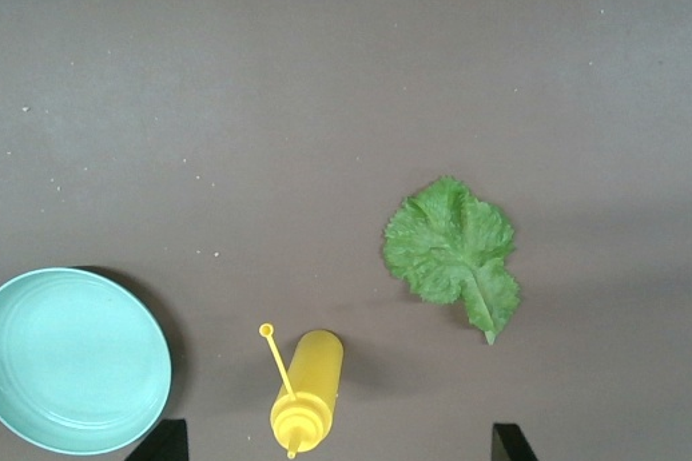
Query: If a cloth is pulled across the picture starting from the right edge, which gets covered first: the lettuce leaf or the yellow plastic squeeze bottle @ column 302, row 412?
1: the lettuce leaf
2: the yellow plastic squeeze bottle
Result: 1: the lettuce leaf
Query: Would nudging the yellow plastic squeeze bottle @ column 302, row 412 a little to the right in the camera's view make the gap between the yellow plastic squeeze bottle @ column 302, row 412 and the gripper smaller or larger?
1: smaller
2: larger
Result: 1: smaller
